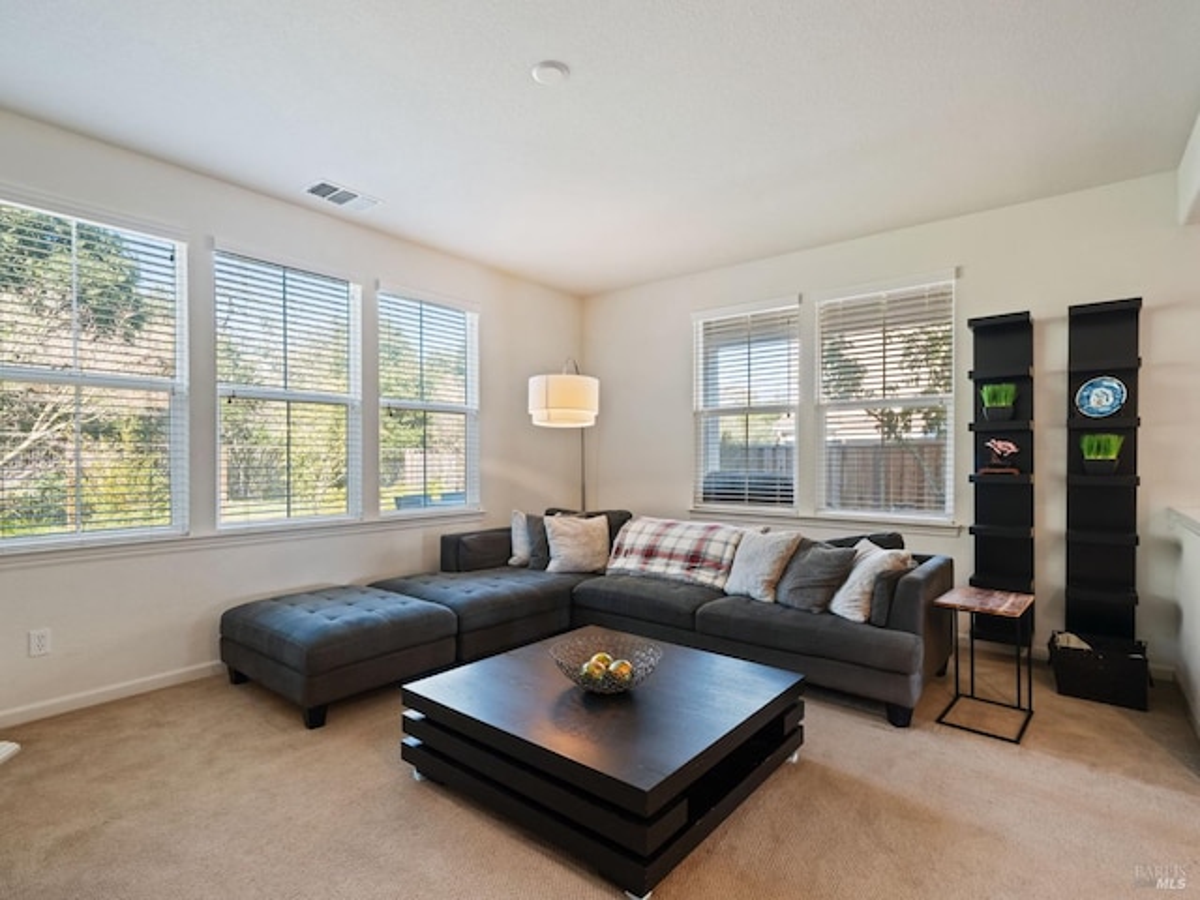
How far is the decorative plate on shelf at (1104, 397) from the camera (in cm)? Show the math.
Edges: (1074, 396), (1127, 396)
Actual span ~ 29.1 cm
Span in pixels = 1127 - 1074 = 53 px
Focal length ~ 630 px
Depth = focal length * actual span / span in pixels = 630 * 29.1 / 53 = 345.9 cm
